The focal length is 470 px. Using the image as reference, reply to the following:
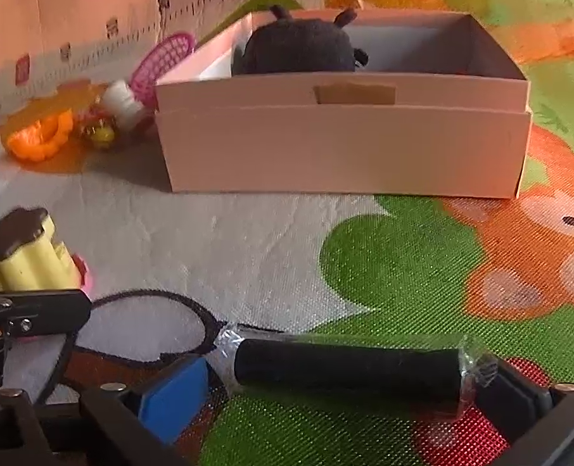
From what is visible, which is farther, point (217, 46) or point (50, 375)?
point (217, 46)

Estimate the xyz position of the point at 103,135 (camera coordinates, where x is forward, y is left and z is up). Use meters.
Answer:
(0.332, 0.139, 0.073)

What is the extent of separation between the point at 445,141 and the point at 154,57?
0.306m

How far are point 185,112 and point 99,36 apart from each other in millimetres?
539

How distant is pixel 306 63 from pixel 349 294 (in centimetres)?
19.3

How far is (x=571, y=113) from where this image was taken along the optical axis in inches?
12.42

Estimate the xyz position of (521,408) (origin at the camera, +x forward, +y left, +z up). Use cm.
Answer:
(8.6, -4.9, -3.7)

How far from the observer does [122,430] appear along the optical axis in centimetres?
7.1

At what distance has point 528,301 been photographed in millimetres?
174

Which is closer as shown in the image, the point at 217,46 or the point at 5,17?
the point at 217,46

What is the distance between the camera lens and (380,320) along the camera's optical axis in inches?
6.99

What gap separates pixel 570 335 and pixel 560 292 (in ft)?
0.084

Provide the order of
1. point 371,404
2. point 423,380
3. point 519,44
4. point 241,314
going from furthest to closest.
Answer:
point 519,44
point 241,314
point 371,404
point 423,380

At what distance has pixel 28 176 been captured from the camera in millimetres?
321

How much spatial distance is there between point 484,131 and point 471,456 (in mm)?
153

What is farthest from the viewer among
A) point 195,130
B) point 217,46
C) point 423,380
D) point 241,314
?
point 217,46

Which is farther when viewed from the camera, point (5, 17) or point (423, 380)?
point (5, 17)

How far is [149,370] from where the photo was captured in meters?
0.169

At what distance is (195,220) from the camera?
24.7cm

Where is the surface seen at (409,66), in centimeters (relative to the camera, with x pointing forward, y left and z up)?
(37.5, -10.2, 14.3)

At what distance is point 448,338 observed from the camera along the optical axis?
16.6cm

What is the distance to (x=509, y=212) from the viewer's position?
22.4cm
